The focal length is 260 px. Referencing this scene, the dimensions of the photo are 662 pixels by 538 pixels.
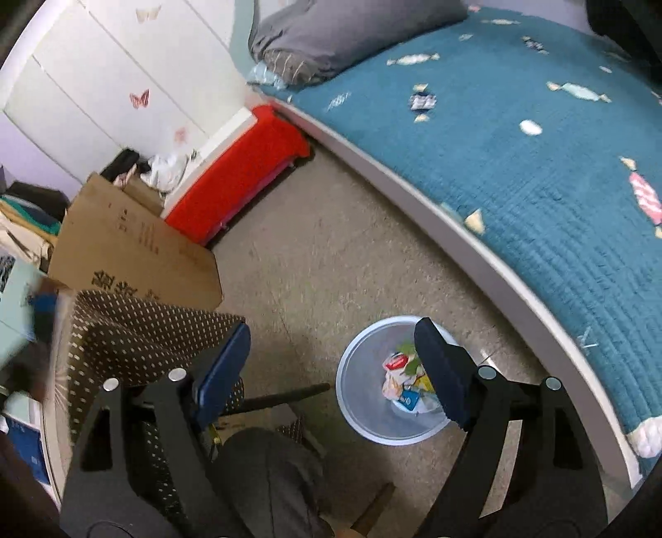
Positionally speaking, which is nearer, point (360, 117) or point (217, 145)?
point (360, 117)

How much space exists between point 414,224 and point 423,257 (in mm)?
130

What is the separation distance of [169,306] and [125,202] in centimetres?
86.1

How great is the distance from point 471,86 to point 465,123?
161 mm

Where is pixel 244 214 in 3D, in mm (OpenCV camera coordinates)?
(-493, -226, 1360)

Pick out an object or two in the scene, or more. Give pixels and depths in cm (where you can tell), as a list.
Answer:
- cardboard box (136, 252): 79.2 cm
- red bench (235, 173): 113.6 cm
- teal quilt (538, 157): 28.1 cm
- green leafy sprig (413, 360)

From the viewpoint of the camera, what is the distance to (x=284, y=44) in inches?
25.52

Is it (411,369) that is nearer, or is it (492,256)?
(492,256)

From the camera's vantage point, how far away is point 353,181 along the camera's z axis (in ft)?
3.524

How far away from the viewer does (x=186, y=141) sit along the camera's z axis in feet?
3.929

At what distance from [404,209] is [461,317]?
356mm

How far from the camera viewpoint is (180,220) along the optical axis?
112.8cm

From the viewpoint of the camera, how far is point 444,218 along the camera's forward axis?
35.7 centimetres

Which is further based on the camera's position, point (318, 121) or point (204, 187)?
point (204, 187)

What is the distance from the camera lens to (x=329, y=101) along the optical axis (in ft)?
2.136

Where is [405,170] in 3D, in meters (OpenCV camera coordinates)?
(0.125, -0.145, 0.412)

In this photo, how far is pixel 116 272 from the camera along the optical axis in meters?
0.767

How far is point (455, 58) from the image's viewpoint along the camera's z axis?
0.502 meters
